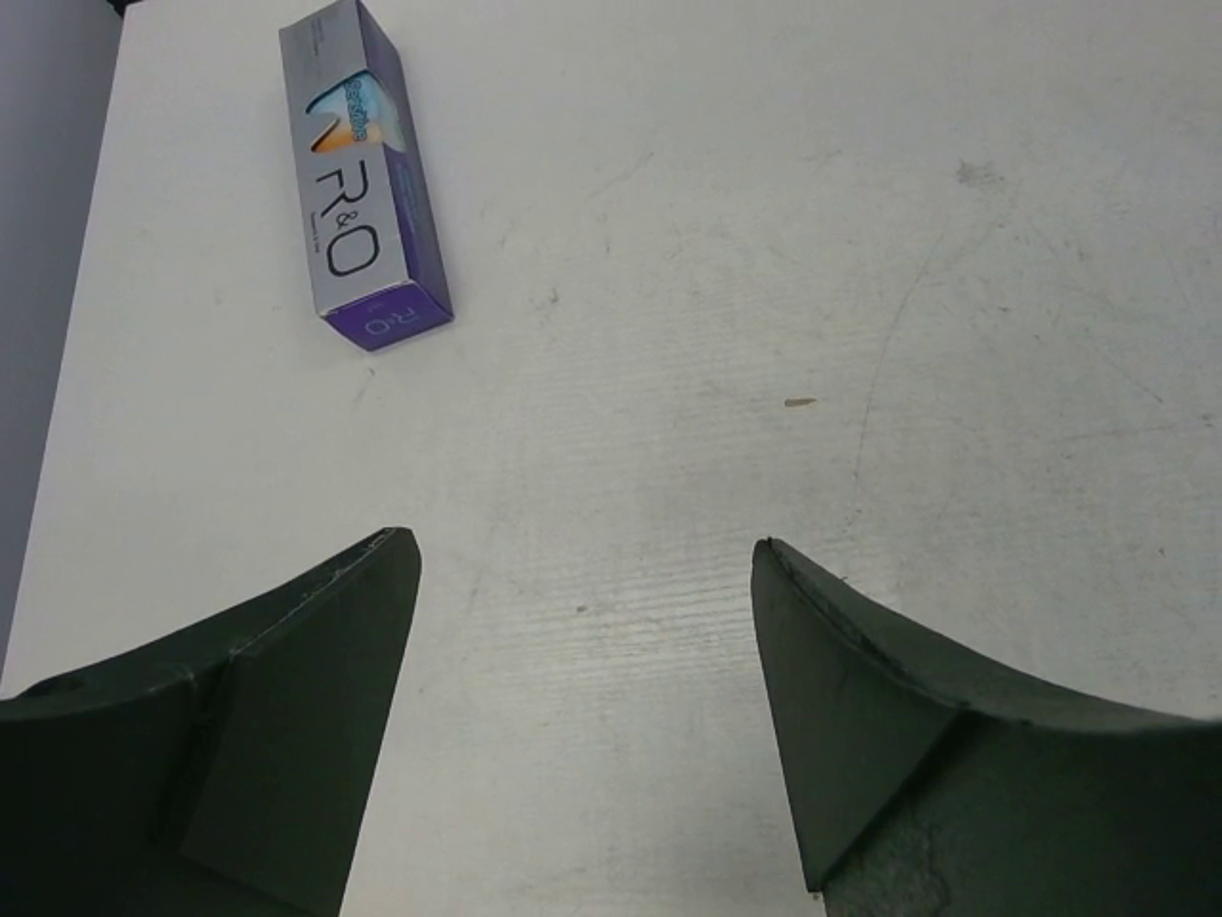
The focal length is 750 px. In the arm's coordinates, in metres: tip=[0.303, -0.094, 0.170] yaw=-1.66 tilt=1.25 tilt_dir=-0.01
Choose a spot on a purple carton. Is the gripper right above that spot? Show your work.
Purple carton: at (371, 234)
Spot straight below the gripper: (684, 647)
Offset right in the picture ≈ -0.132 m
Offset up in the picture ≈ 0.179 m
Picture right, in the arm's axes = (cos(yaw), sin(yaw)) = (cos(-1.66), sin(-1.66)) = (-0.089, -0.996)
Picture up, in the arm's axes = (-sin(yaw), cos(yaw)) = (0.996, -0.089)
Move = offset right × picture right + offset up × picture up = -0.132 × (-0.089, -0.996) + 0.179 × (0.996, -0.089) = (0.190, 0.116) m
New position = tip + move = (0.303, -0.094) + (0.190, 0.116) = (0.493, 0.022) m
Distance to move = √(0.190² + 0.116²) = 0.223 m
Lined up (within 0.02 m)? 0.223 ≥ 0.02, so no
